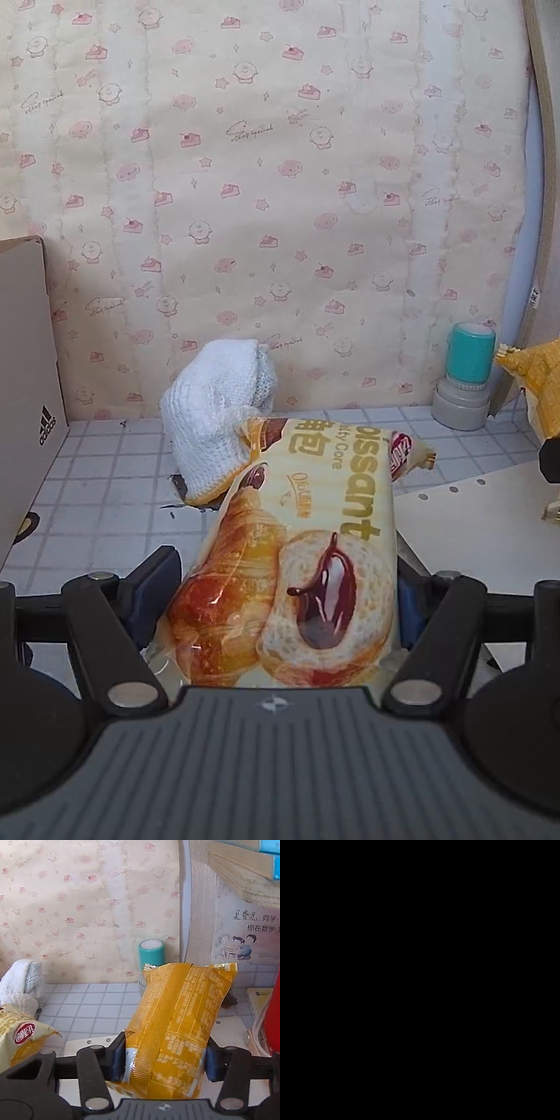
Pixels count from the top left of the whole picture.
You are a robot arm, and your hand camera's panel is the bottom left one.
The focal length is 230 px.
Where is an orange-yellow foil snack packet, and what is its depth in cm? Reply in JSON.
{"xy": [180, 1015], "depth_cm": 11.6}
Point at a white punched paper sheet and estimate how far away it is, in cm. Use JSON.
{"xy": [229, 1028], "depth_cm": 20.7}
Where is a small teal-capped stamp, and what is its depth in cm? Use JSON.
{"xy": [152, 952], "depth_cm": 22.0}
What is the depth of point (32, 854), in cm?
17.5
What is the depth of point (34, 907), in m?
0.211
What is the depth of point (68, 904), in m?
0.212
